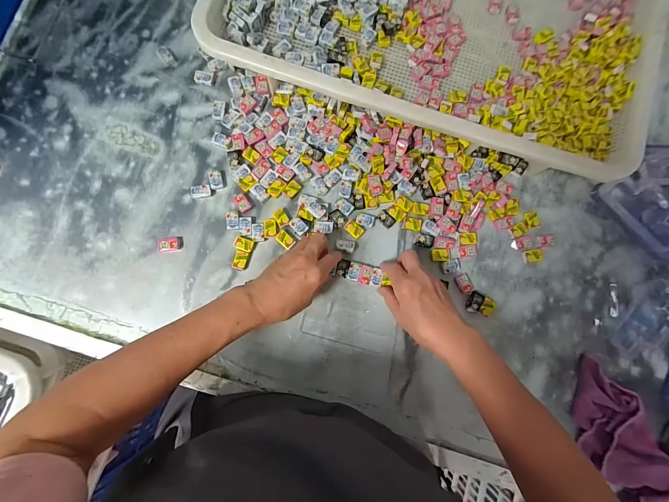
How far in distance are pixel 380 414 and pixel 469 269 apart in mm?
242

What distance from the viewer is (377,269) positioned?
1.434 ft

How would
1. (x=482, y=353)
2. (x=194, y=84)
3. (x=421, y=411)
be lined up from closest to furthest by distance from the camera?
1. (x=482, y=353)
2. (x=421, y=411)
3. (x=194, y=84)

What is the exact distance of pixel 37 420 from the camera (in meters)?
0.234

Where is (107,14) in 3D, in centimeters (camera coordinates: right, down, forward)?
(-34.8, -36.3, 47.5)

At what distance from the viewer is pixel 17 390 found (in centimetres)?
36.8

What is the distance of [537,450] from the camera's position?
0.908ft

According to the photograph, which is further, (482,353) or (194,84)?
(194,84)

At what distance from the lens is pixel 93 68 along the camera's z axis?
1.516ft

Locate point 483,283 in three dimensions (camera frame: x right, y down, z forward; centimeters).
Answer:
(22.1, 4.8, 45.1)

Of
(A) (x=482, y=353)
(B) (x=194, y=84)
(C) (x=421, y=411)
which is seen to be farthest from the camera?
(B) (x=194, y=84)

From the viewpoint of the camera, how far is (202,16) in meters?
0.406

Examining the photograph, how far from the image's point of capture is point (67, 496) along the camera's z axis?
0.688 feet

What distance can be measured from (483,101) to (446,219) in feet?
0.618

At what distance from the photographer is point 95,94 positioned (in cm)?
45.7

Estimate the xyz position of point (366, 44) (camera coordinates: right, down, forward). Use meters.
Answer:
(0.047, -0.308, 0.460)

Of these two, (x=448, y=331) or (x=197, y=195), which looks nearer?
(x=448, y=331)

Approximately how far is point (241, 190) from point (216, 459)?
12.86 inches

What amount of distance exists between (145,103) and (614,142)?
2.288 ft

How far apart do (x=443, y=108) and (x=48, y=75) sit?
0.586m

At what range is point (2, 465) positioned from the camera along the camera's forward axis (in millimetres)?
208

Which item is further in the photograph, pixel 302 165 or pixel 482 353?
pixel 302 165

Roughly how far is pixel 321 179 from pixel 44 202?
15.38 inches
